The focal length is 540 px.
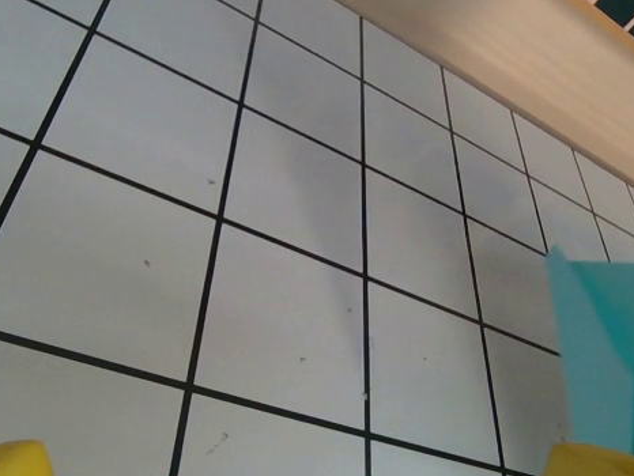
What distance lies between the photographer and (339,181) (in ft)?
1.231

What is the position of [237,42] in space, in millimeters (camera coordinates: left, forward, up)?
(58, 395, 140)

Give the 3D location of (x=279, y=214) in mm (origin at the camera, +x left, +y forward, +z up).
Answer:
(23, 327, 14)

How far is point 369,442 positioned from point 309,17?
35.6 centimetres

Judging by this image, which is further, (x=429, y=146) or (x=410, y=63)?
(x=410, y=63)

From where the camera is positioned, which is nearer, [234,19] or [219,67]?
[219,67]

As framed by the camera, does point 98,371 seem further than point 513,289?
No

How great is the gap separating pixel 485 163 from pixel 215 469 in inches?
15.01

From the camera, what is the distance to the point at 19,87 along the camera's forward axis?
27.2cm

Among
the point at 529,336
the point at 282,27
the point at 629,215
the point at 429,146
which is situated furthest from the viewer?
the point at 629,215

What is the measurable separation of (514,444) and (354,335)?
128mm

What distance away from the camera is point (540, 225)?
504 mm

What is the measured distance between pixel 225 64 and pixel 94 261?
188mm

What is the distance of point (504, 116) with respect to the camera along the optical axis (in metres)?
0.586

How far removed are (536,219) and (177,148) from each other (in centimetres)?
34.3

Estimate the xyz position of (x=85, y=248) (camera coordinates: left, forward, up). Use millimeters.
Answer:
(108, 245, -5)

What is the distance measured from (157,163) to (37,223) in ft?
0.252

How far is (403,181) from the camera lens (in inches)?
16.43

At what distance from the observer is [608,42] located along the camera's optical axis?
0.585 metres

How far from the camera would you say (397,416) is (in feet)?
0.964

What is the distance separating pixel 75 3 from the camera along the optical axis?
1.070 feet

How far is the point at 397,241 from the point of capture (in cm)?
37.6

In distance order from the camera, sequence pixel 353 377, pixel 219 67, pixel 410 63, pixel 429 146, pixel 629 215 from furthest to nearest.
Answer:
1. pixel 629 215
2. pixel 410 63
3. pixel 429 146
4. pixel 219 67
5. pixel 353 377
